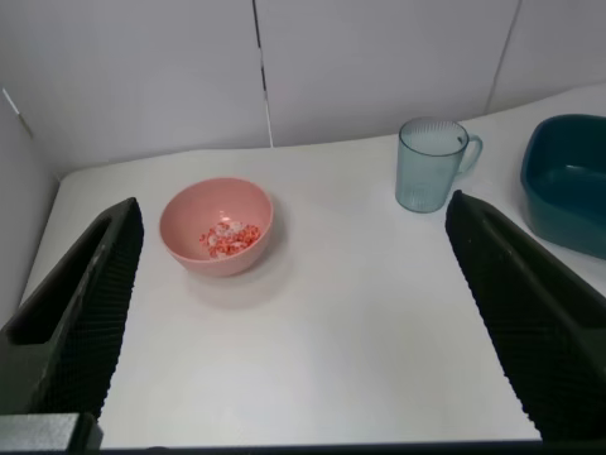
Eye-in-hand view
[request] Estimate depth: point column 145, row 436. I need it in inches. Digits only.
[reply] 16.0
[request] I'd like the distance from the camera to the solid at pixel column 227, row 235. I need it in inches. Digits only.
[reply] 22.2
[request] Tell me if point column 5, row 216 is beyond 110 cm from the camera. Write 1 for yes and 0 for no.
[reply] 0
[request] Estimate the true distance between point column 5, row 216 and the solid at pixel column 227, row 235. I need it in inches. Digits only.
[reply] 12.4
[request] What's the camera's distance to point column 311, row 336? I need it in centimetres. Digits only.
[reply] 47.5
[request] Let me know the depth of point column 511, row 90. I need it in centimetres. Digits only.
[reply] 75.8
